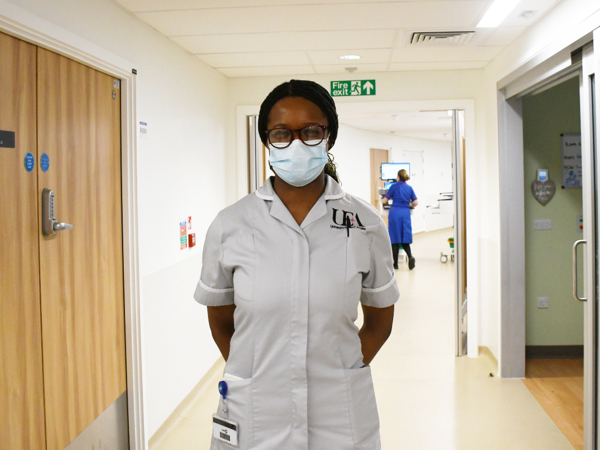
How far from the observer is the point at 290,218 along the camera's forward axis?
4.21 ft

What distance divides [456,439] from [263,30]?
2.65 meters

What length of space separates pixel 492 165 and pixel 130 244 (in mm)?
2789

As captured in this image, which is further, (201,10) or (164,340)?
(164,340)

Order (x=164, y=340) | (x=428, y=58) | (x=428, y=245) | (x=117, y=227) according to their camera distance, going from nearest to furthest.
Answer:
(x=117, y=227)
(x=164, y=340)
(x=428, y=58)
(x=428, y=245)

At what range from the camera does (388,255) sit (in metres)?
1.41

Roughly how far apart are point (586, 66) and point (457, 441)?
6.92 feet

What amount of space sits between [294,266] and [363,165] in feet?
29.0

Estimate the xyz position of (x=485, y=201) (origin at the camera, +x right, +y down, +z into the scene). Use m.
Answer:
(1.54, -0.19, 4.12)

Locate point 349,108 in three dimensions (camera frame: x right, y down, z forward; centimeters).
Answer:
(42, -99, 423)

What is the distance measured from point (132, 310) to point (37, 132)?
43.3 inches

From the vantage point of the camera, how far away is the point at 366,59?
12.3ft

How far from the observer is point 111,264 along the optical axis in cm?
254

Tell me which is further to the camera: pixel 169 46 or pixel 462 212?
pixel 462 212

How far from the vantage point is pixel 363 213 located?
1352 millimetres

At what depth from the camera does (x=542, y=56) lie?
278cm

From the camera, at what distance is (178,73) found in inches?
130

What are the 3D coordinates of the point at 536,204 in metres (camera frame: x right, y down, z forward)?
(1.88, -0.16, 3.94)

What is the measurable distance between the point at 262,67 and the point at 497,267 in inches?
94.1

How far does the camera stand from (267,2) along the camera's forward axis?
2.49 meters

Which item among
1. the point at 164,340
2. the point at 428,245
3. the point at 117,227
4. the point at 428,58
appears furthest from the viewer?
the point at 428,245

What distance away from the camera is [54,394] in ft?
6.86

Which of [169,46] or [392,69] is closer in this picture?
[169,46]
